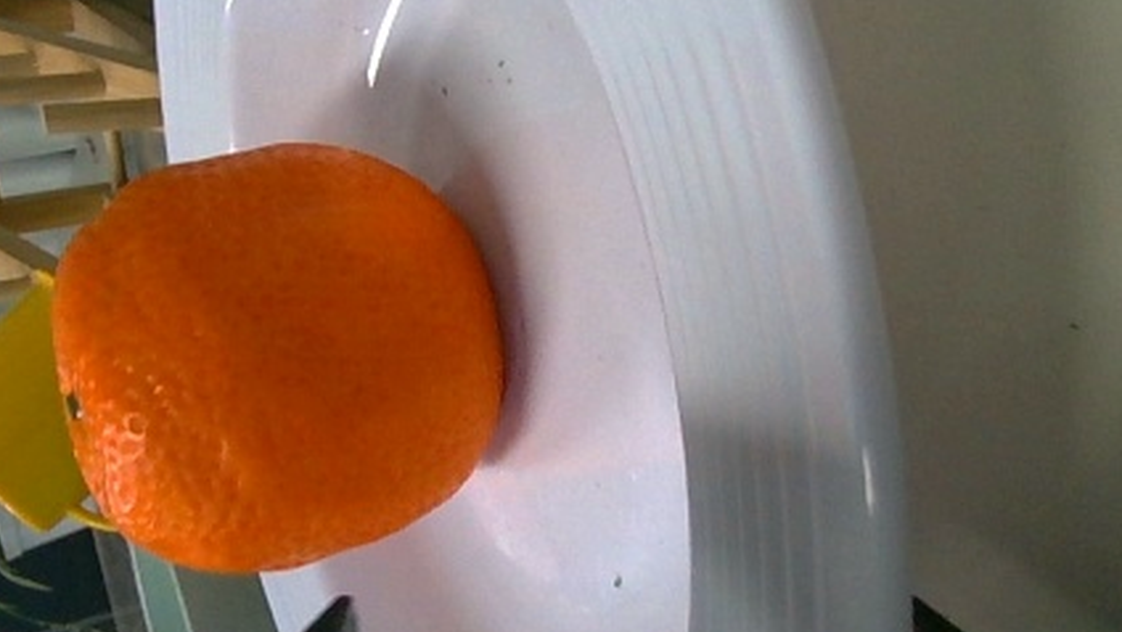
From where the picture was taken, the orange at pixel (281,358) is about 0.14 metres away.
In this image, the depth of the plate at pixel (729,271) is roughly 0.08 metres.
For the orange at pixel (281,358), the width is 0.06 metres.
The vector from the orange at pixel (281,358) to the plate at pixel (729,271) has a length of 0.08 metres.
